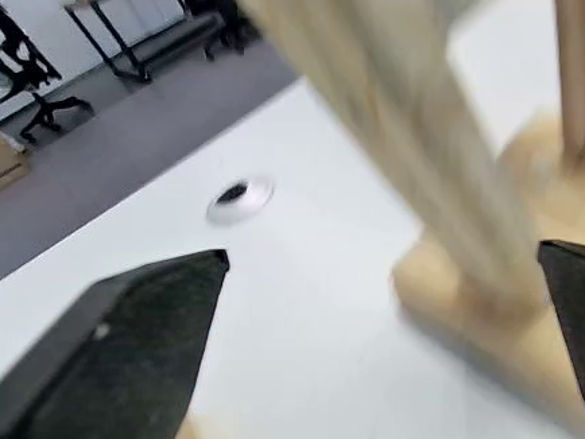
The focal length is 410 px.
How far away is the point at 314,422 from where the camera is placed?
0.183 metres

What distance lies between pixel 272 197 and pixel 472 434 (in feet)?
0.773

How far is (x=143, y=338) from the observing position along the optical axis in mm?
70

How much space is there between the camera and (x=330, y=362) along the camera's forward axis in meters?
0.202

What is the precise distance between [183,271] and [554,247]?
0.080 metres

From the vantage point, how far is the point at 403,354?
0.616ft

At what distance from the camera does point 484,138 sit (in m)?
0.109

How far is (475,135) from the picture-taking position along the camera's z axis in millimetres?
105

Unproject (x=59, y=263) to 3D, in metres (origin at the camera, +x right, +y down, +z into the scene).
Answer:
(-0.199, 0.039, 0.388)

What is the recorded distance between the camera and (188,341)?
0.274 ft

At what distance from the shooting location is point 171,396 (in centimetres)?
7.7

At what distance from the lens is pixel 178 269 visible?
0.270 feet

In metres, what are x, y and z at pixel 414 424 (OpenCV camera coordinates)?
(0.051, 0.087, 0.163)

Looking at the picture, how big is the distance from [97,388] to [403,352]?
0.157m

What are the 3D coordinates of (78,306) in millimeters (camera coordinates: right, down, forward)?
(-32, 13, 67)

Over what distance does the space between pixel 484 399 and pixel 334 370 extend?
0.071 m
